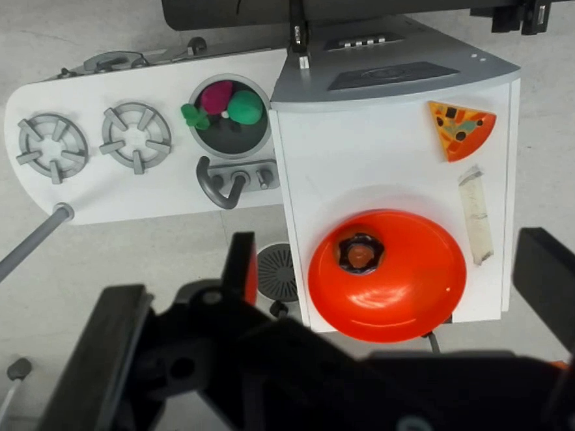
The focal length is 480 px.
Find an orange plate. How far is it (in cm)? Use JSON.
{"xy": [413, 294], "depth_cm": 59.0}
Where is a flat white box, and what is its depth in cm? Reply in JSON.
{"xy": [367, 165], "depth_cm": 52.7}
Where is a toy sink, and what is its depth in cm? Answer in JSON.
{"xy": [238, 138], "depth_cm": 94.1}
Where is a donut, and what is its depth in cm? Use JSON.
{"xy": [361, 253], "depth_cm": 54.7}
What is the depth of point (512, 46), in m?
1.237
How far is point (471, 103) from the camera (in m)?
0.486
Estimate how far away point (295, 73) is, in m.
0.624
